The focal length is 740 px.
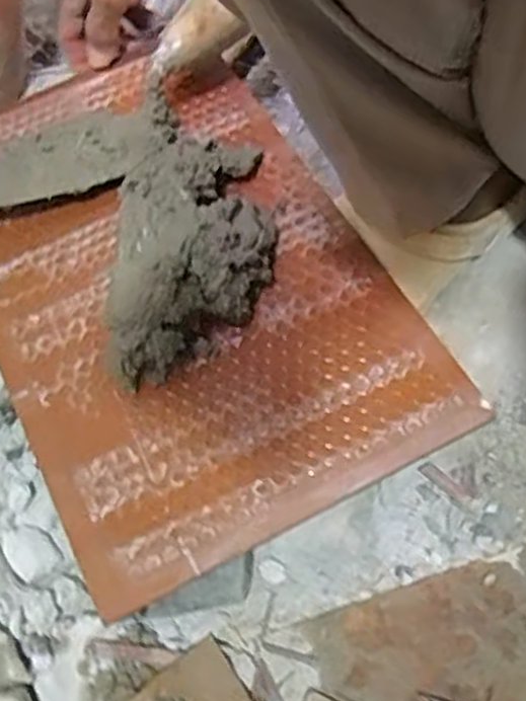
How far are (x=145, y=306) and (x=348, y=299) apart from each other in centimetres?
13.3

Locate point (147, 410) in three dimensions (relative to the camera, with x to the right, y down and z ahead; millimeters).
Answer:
(-71, 37, 450)

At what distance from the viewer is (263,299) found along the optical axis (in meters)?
0.479

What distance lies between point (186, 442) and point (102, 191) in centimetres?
20.3

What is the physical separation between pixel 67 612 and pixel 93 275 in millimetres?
219

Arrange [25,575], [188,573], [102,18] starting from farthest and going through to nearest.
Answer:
[102,18], [25,575], [188,573]

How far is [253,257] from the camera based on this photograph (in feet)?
1.516

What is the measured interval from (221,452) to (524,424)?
8.25 inches

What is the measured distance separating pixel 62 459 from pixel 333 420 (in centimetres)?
16.3

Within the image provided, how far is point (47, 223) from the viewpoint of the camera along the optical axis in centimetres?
52.9

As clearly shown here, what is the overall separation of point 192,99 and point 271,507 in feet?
1.063

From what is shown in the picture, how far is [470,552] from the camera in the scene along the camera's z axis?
1.519 ft

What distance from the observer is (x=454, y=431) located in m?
0.437

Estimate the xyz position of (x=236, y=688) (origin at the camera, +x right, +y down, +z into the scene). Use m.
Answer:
(-0.016, 0.194, 0.421)

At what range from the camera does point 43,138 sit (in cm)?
54.5

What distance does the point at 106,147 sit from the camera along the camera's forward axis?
52.9 cm

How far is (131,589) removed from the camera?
0.399 meters

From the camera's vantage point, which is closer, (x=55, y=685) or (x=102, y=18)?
(x=55, y=685)

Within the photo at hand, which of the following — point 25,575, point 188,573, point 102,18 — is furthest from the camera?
point 102,18

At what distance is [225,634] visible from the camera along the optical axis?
1.461ft

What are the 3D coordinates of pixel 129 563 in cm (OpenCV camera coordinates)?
(-7.4, 11.8, 40.3)

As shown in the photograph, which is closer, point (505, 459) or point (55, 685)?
point (55, 685)

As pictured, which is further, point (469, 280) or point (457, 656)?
point (469, 280)
